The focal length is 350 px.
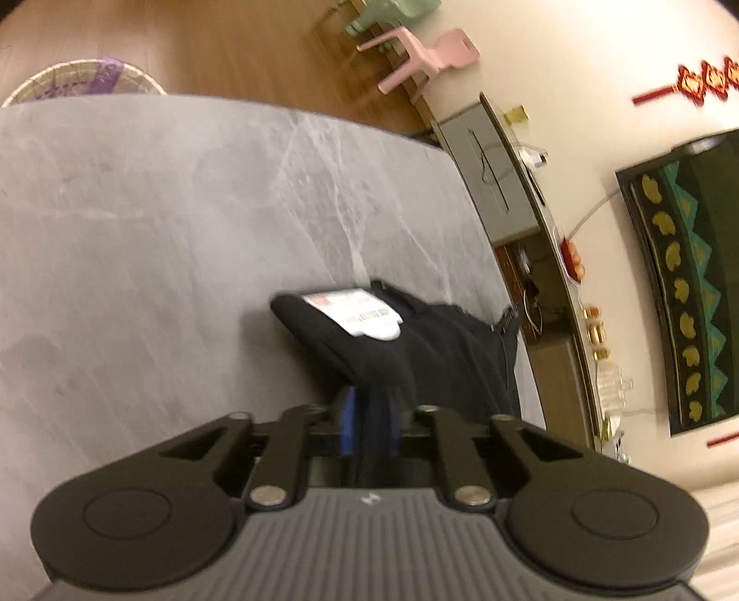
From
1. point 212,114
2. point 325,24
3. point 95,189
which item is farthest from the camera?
point 325,24

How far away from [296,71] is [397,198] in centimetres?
117.6

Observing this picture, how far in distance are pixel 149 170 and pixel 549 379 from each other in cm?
163.7

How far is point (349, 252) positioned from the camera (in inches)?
10.59

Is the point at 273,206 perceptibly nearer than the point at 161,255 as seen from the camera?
No

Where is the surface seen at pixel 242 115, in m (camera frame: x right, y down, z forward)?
(-0.101, -0.150, 0.216)

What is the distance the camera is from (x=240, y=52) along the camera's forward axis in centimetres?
89.8

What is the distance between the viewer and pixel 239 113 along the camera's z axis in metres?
0.21

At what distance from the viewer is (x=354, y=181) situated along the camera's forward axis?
30.0 centimetres

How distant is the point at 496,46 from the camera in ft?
4.74

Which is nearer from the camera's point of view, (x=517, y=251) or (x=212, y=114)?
(x=212, y=114)

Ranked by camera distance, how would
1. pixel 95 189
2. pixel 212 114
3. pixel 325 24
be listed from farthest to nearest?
pixel 325 24 > pixel 212 114 > pixel 95 189

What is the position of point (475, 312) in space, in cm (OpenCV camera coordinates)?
(12.3, -0.1, 41.4)

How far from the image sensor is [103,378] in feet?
0.38

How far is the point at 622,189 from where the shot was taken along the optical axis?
49.02 inches

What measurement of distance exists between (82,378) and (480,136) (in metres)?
1.59

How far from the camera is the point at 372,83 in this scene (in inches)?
60.57

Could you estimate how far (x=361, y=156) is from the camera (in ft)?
1.05

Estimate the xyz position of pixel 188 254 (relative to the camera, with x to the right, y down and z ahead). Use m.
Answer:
(-0.102, -0.032, 0.167)

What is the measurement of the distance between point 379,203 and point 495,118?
4.362 ft

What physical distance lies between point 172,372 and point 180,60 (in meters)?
1.08

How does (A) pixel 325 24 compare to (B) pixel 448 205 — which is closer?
(B) pixel 448 205

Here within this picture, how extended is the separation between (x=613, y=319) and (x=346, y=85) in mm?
1780
